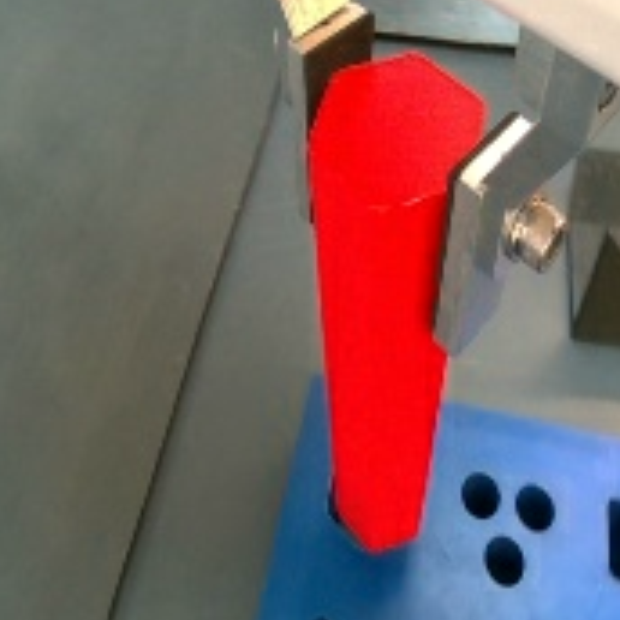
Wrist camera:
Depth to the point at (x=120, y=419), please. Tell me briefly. Roughly 0.339 metres.
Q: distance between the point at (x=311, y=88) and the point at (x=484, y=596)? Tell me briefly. I get 0.195 metres.
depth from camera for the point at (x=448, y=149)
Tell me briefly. Roughly 0.119 metres.
